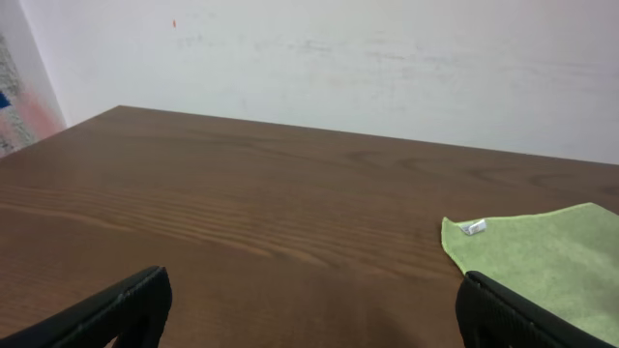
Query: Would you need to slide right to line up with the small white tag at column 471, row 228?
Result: Yep
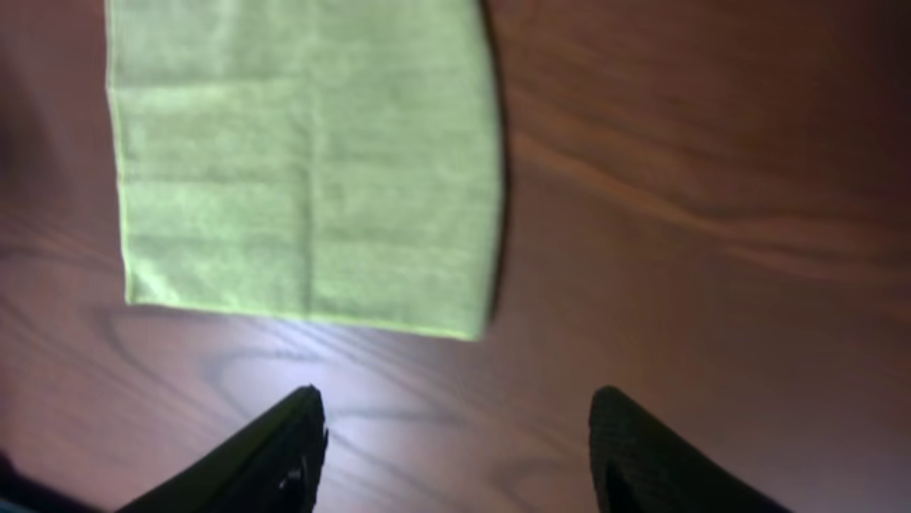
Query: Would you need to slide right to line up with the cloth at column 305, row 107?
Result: Nope
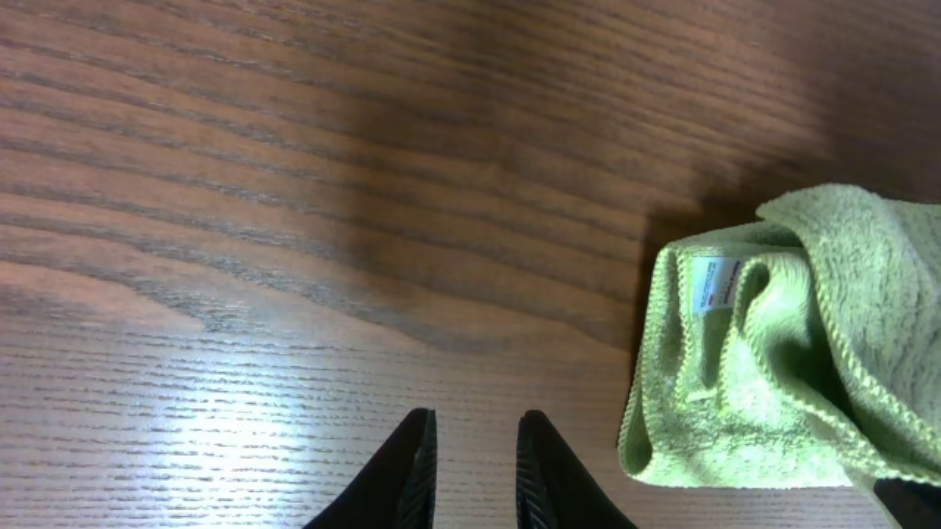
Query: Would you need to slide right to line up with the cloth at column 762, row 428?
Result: Yep
